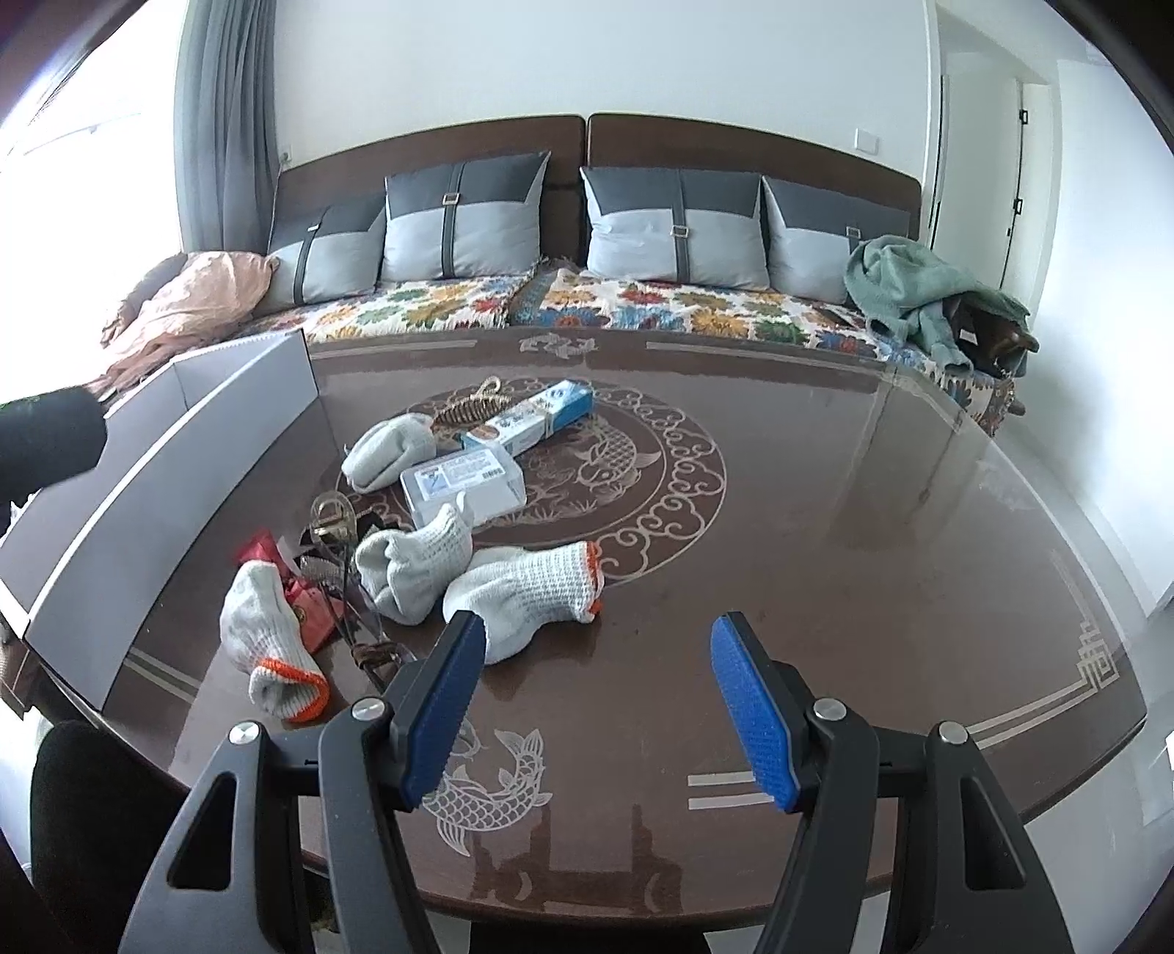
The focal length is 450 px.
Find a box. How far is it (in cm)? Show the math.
Pixel: (491, 481)
Opposite edges: (408, 507), (521, 472)
Span in the image = √((521 − 408)² + (507 − 472)²) = 118 px
True span ≈ 8.9 cm
Distance = focal length × true span ÷ span in the image = 450 × 8.9 ÷ 118 = 33.9 cm
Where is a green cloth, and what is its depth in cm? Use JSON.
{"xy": [899, 282], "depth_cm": 94.8}
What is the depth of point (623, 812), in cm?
18.9
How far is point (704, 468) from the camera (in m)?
0.403
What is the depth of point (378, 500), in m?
0.365
